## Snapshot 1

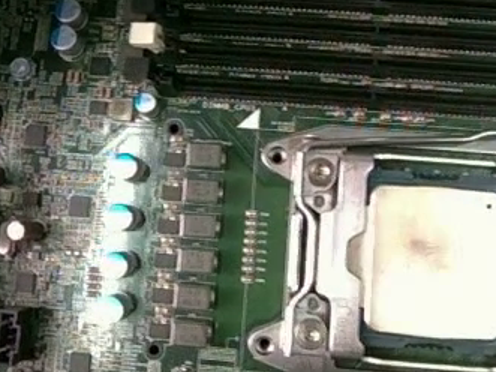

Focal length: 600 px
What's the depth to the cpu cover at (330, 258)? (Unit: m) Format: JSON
{"result_m": 0.171}
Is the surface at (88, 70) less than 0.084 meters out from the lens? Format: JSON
{"result": false}
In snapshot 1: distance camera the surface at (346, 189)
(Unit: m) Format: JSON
{"result_m": 0.172}
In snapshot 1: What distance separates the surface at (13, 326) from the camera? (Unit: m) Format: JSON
{"result_m": 0.168}
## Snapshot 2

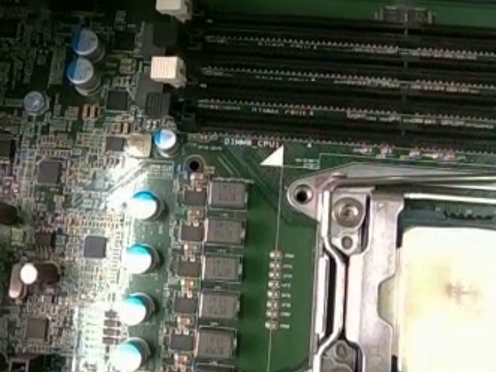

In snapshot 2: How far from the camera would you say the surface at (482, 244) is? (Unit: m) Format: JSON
{"result_m": 0.162}
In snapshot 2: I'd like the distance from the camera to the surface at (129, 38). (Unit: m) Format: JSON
{"result_m": 0.180}
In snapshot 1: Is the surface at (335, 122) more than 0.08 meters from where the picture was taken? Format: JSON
{"result": true}
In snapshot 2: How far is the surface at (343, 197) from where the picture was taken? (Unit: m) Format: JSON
{"result_m": 0.168}
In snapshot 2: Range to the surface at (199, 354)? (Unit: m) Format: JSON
{"result_m": 0.162}
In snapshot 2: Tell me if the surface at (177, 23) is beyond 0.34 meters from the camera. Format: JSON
{"result": false}
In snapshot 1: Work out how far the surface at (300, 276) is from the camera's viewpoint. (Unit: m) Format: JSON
{"result_m": 0.173}
